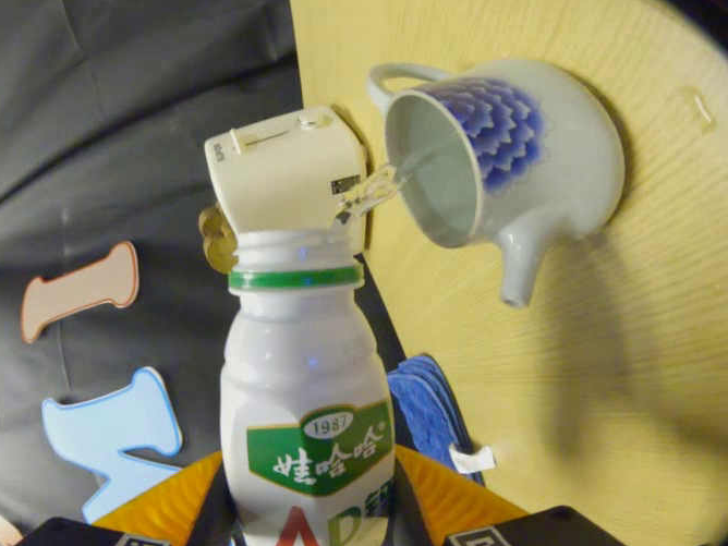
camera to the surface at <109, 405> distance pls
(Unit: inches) Depth: 16.2 in.
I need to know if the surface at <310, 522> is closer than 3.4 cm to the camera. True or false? false
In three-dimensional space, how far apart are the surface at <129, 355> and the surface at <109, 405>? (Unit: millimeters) ~106 mm
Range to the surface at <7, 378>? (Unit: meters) Maybe 0.396 m.
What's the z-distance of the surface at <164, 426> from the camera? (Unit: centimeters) Its depth is about 41.4 cm.
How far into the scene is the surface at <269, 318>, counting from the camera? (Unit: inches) 3.5 in.
